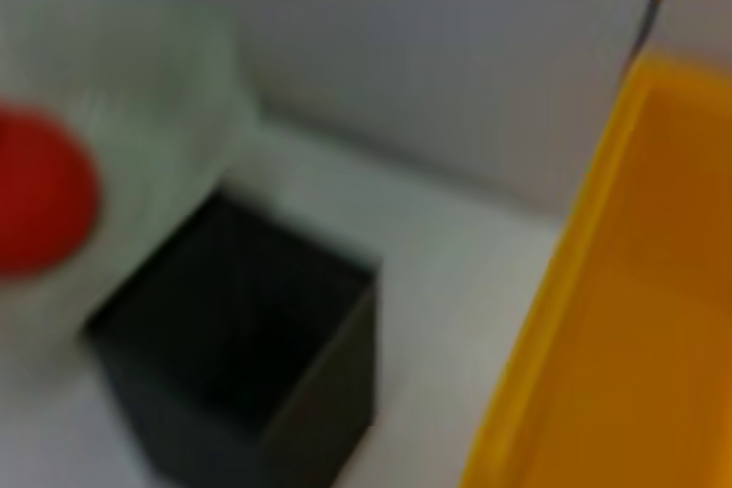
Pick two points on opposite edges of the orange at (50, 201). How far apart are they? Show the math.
Actual span ~ 7.0 cm
Edge pixels: (50, 119), (50, 267)
Span in pixels = 267 - 119 = 148 px
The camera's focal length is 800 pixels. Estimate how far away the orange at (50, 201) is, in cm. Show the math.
Depth = focal length * actual span / span in pixels = 800 * 7.0 / 148 = 37.8 cm
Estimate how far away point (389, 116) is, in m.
0.450
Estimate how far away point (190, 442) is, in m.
0.282
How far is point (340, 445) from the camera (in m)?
0.325
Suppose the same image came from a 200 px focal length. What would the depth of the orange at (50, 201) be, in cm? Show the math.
Depth = focal length * actual span / span in pixels = 200 * 7.0 / 148 = 9.5 cm
